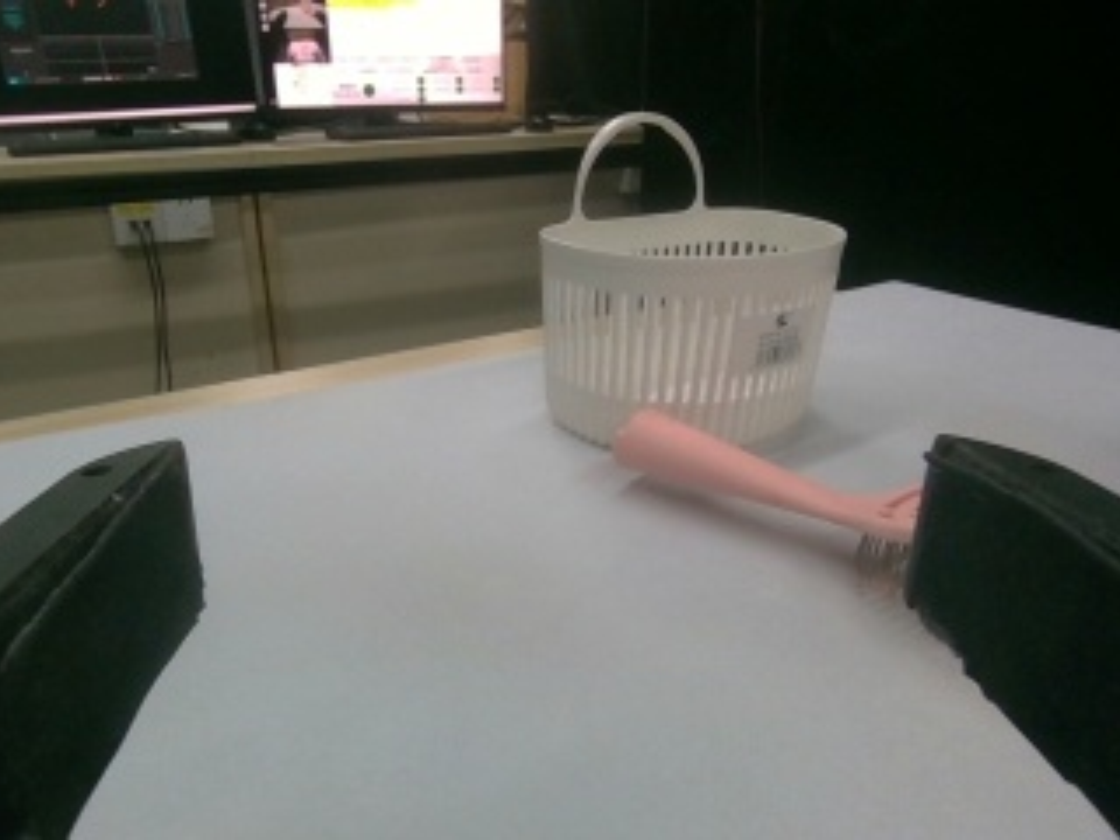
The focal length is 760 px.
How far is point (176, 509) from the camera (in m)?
0.09
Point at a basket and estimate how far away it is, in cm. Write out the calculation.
Location: (687, 323)
Edge pixels: (542, 260), (822, 322)
Size in the image = √((822 - 542)² + (322 - 260)²) = 287 px
True size ≈ 13.9 cm
Depth = focal length × true size / size in the image = 760 × 13.9 / 287 = 36.8 cm
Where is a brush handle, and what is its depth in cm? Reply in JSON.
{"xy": [757, 477], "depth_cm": 30.3}
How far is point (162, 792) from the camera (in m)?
0.20
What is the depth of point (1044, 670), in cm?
7.4
